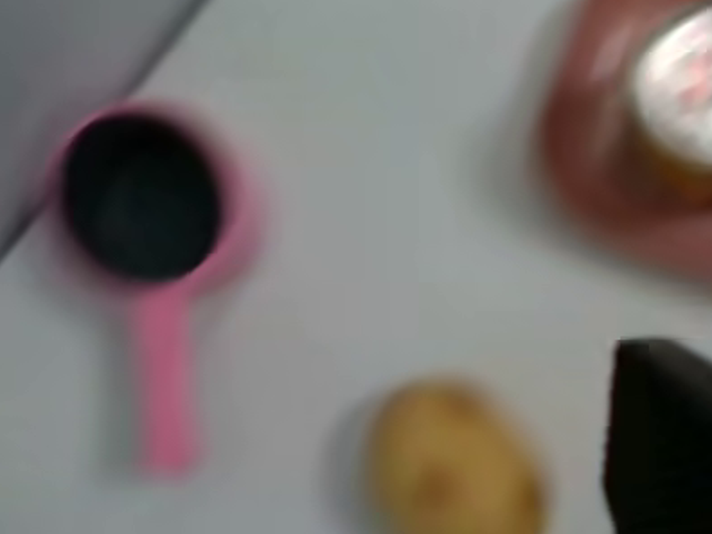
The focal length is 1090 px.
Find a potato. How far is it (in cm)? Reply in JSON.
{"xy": [453, 471], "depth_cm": 40.0}
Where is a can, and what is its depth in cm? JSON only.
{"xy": [700, 94], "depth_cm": 41.0}
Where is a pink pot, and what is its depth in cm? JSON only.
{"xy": [146, 229], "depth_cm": 47.1}
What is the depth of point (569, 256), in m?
0.457
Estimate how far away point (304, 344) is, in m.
0.483
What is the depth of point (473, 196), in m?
0.475
